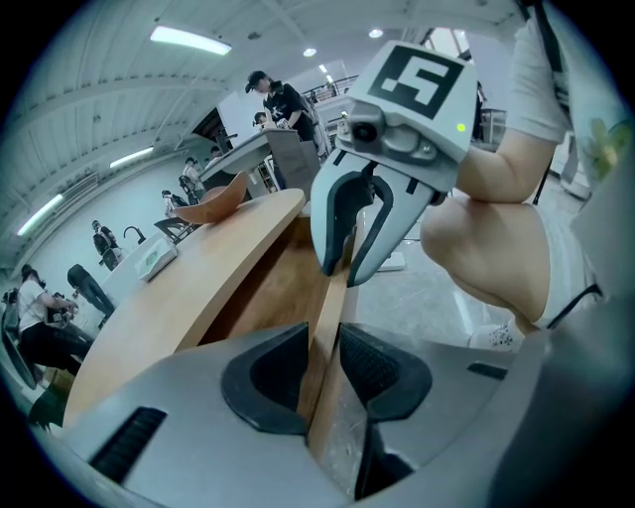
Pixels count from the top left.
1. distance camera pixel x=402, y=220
From where the picture was taken, pixel x=402, y=220 is about 10.1 cm away.
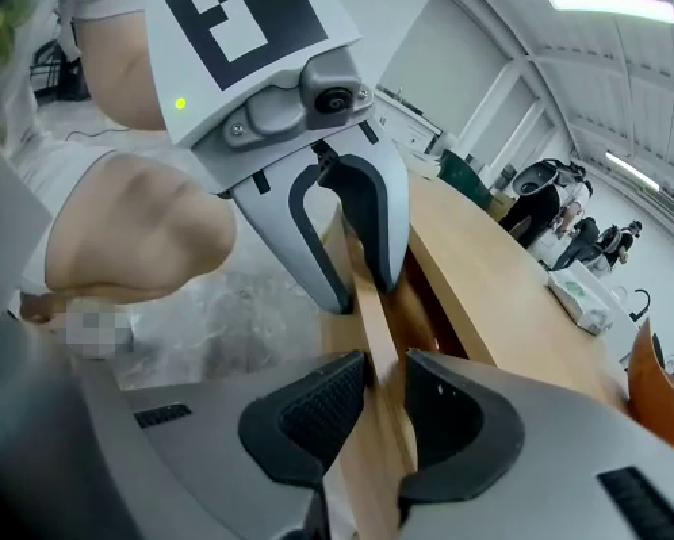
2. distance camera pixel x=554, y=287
From where the picture was taken, pixel x=554, y=287 is about 22.3 cm away.
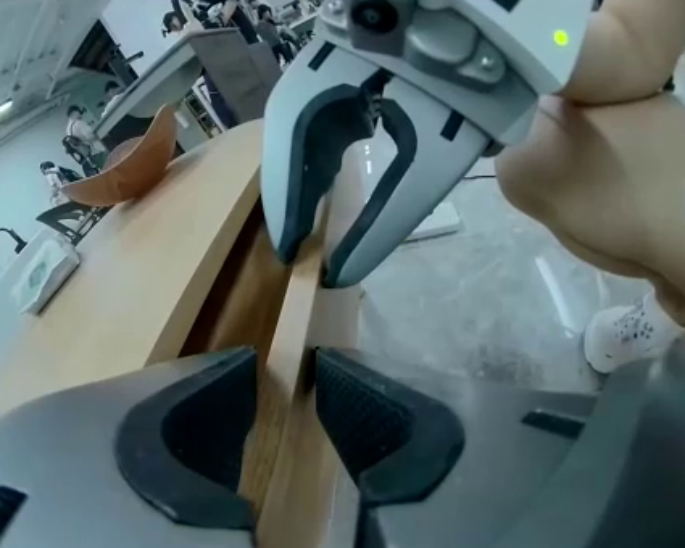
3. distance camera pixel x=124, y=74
From where the picture was taken, pixel x=124, y=74 is about 51.4 cm away.
